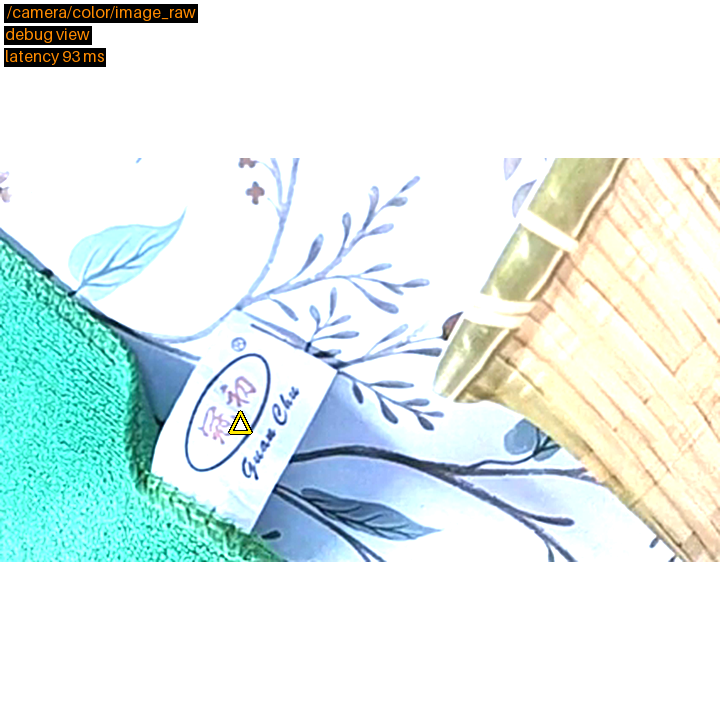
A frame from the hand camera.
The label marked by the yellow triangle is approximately 1.0 in in width.
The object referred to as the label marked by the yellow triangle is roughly 1.5 in long.
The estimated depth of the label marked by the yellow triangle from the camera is 4.3 in.
